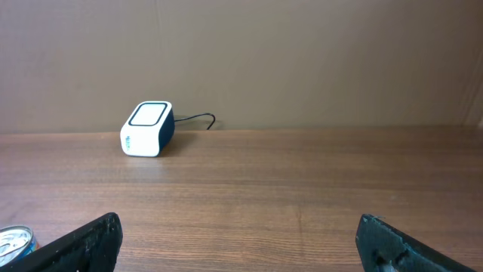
1. Give the lateral move that would center the gripper on the can. I need it in centimeters. Tell me briefly.
It comes to 26.3 cm to the left.
2. Give the up/down error between the gripper's forward axis and the can, measured in the wrist camera view. I need it in centimeters. Tell me briefly.
16.7 cm down.
3. Estimate the camera's range to the can. I need it in centimeters. Tell me briefly.
Roughly 29.0 cm.
